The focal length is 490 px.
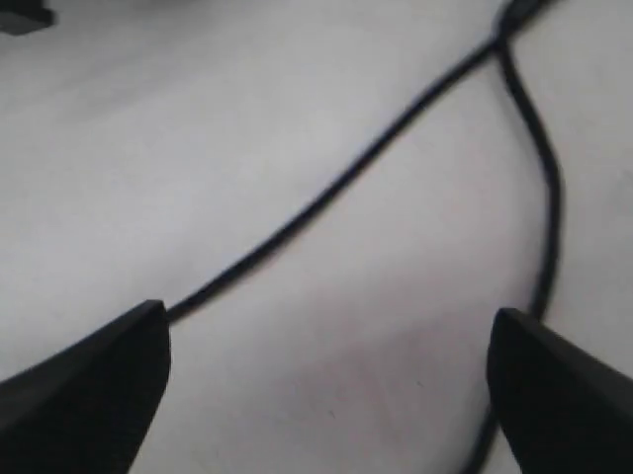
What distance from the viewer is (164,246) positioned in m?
0.239

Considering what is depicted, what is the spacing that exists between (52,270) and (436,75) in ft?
0.687

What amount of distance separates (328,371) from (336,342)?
0.048 feet

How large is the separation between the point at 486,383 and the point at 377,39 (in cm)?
17.3

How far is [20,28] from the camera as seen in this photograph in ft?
0.795

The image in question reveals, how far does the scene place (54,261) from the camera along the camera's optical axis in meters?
0.240

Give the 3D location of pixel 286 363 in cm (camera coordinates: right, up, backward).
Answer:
(-1.4, -7.1, -23.5)

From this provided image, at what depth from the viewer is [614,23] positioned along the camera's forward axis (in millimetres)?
237

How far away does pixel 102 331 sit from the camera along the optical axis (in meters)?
0.099

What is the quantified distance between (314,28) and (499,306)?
0.531 feet

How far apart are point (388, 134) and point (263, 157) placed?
62 millimetres

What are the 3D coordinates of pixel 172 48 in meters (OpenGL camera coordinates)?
(-0.070, 0.082, -0.242)

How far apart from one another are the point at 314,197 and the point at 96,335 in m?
0.150

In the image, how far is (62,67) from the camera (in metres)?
0.243

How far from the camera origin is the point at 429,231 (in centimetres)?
23.5

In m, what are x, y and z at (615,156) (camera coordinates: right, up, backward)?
(0.143, 0.028, -0.234)

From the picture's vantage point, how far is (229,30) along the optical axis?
24.1cm

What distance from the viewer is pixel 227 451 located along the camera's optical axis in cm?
23.5
